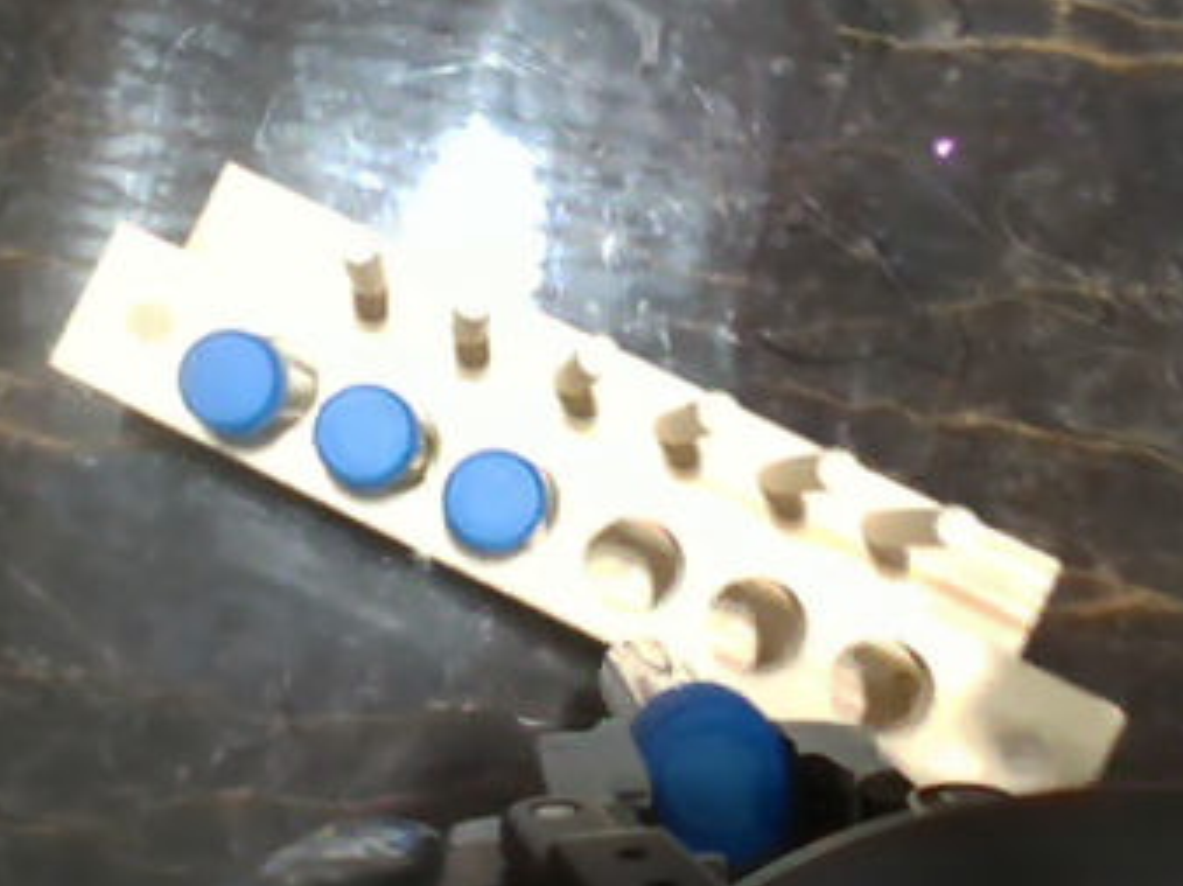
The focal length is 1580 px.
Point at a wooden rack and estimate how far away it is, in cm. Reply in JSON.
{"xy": [509, 372], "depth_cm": 40.4}
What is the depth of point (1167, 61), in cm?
41.6
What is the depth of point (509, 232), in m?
0.417
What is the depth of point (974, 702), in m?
0.330
